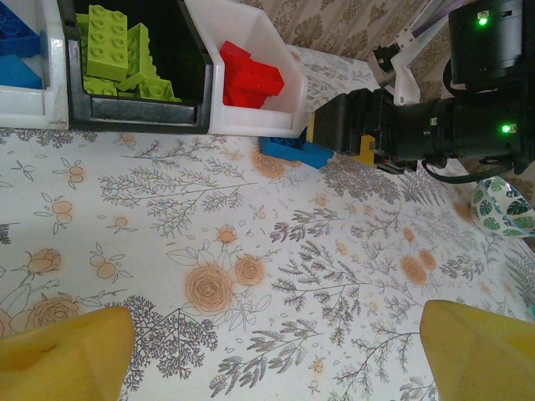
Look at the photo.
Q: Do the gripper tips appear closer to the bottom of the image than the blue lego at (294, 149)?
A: yes
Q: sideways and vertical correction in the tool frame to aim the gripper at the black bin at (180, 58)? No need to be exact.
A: 10 cm to the left, 6 cm up
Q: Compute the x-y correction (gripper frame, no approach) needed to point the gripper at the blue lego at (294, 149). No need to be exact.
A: 3 cm to the right, 4 cm down
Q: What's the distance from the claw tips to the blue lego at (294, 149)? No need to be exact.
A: about 31 cm
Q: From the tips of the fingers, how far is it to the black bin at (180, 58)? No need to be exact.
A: about 33 cm
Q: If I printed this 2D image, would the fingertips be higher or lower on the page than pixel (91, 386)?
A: higher
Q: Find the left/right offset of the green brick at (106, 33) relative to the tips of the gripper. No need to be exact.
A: 15 cm to the left
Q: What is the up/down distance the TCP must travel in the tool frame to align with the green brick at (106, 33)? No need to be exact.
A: 8 cm up
